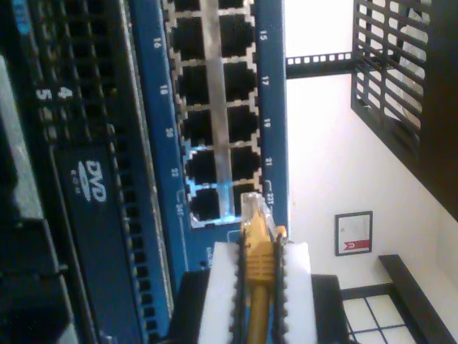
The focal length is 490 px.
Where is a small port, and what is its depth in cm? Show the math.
Location: (240, 78)
Edges: (238, 63), (242, 99)
Apparent size = √((242 - 238)² + (99 - 63)²) = 36 px
Real size ≈ 1.1 cm
Depth = focal length × real size / apparent size = 490 × 1.1 / 36 = 15.0 cm
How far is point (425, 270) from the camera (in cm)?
421.5
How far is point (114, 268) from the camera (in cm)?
15.9
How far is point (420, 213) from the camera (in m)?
4.096
